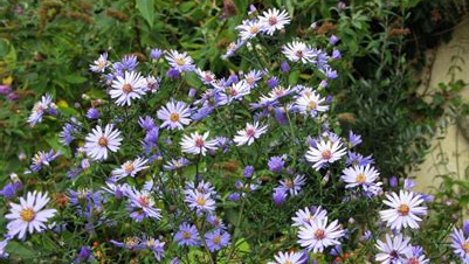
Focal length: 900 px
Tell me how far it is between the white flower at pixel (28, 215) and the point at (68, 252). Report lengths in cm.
around 4.9 centimeters
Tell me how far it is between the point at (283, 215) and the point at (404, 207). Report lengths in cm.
around 9.8 centimeters
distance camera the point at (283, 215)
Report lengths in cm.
around 72.4 centimeters
